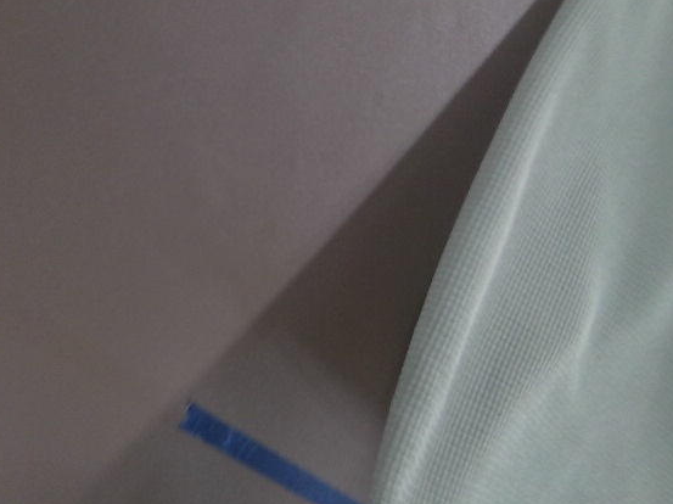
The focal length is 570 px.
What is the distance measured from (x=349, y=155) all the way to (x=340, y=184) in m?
0.01

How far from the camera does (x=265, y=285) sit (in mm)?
197

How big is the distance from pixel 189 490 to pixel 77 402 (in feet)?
0.17

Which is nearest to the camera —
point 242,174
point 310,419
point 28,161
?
point 28,161

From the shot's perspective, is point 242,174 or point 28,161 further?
point 242,174

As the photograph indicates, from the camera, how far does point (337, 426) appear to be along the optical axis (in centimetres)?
22.0

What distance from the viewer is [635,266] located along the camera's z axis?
25.0 centimetres

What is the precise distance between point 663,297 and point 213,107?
217mm

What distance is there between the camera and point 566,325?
232 millimetres

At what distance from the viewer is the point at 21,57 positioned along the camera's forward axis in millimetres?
158

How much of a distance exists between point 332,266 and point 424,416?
6.2 cm

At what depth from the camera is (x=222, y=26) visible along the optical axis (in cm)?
17.4

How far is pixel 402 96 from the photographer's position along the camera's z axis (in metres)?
0.20

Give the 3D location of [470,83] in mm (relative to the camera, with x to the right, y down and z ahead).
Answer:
(49, -61, 207)

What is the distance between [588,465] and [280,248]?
0.612 feet

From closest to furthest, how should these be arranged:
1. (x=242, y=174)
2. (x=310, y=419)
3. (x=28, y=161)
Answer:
(x=28, y=161) → (x=242, y=174) → (x=310, y=419)

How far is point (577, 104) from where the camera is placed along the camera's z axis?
220 millimetres

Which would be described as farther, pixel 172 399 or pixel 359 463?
pixel 359 463

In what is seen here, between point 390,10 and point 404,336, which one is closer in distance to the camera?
point 390,10

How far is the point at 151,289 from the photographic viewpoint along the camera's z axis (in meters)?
0.18

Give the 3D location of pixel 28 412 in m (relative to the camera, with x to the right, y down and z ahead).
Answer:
(-0.098, 0.051, 0.179)

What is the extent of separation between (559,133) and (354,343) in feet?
0.37

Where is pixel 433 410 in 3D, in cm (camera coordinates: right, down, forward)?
(3.0, 4.9, 17.4)
